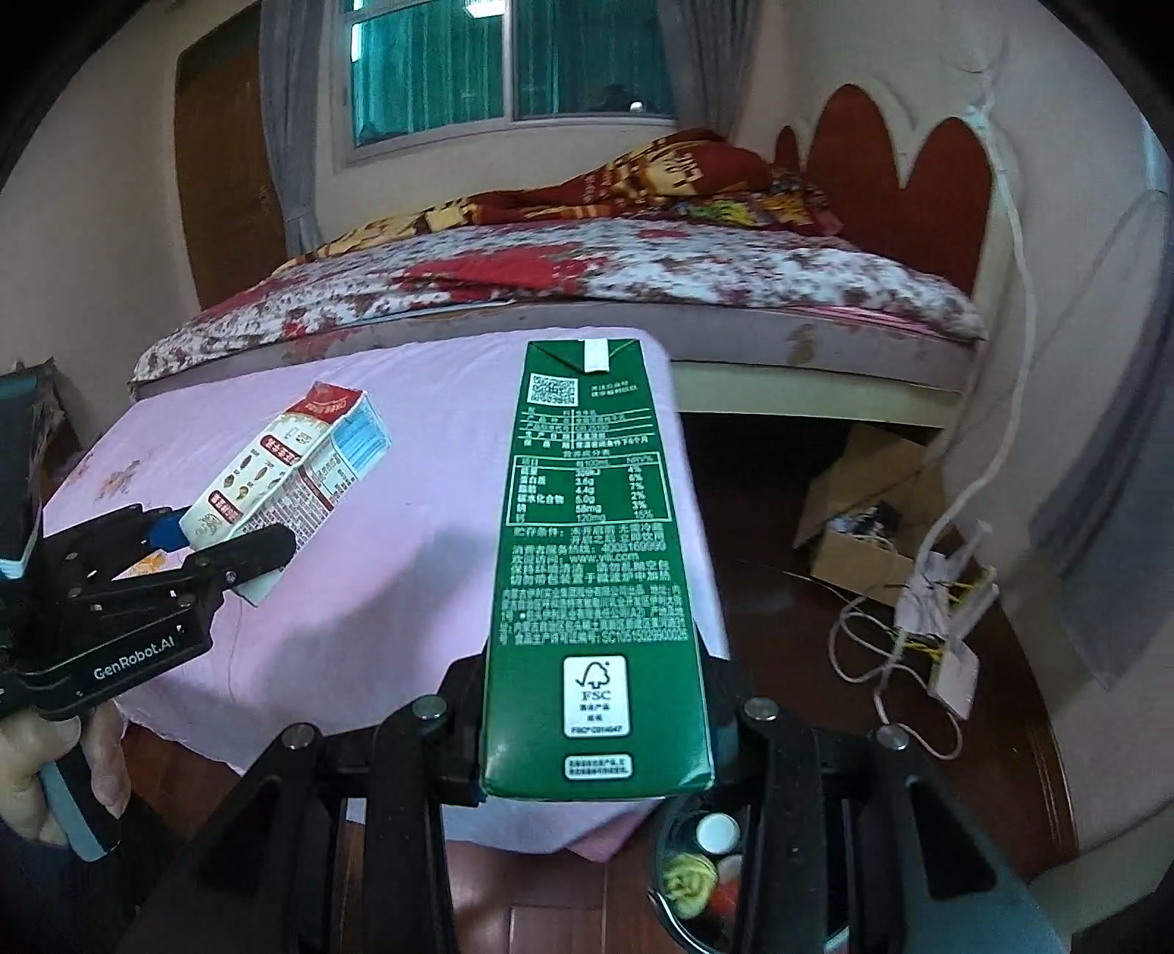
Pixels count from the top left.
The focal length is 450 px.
- Would a 8 cm slot accommodate the green carton widthwise? (Y/N)
= Y
- How far is the green carton seen at (x=595, y=558) located from the open cardboard box seen at (x=866, y=514) in cm? A rough figure will do.
= 100
- which is nearer, the open cardboard box or the green carton
= green carton
